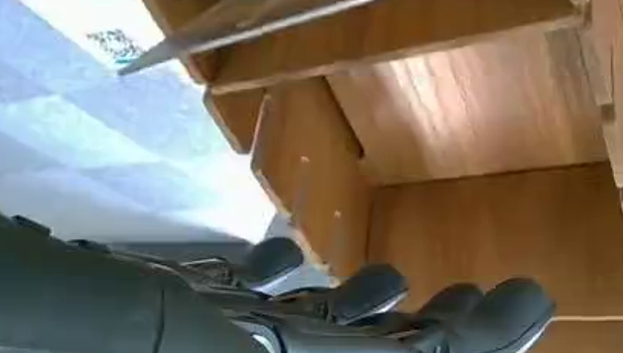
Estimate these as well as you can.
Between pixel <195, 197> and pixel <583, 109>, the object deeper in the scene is pixel <195, 197>.
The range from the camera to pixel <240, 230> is 3.14 meters.
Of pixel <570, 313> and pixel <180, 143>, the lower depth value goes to pixel <570, 313>.
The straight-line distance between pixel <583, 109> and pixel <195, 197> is 2.70 meters.
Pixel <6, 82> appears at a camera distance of 2.18 meters.
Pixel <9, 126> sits 2.50 meters from the camera.
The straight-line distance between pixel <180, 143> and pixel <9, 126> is 0.66 meters.
